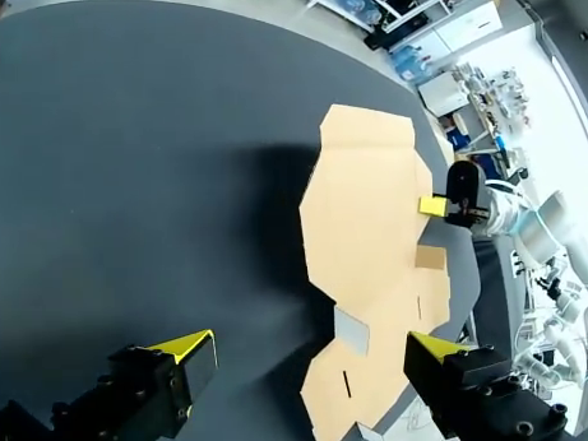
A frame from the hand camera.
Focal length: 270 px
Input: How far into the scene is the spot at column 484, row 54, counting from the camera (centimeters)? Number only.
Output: 301.8
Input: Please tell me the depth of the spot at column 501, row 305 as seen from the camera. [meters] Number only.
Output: 0.983
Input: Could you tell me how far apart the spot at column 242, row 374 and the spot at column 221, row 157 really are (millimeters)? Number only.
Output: 209
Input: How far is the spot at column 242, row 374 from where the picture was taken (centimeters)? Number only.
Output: 20.8
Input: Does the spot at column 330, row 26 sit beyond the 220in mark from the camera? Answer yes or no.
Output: no
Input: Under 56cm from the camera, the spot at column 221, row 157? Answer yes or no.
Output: yes
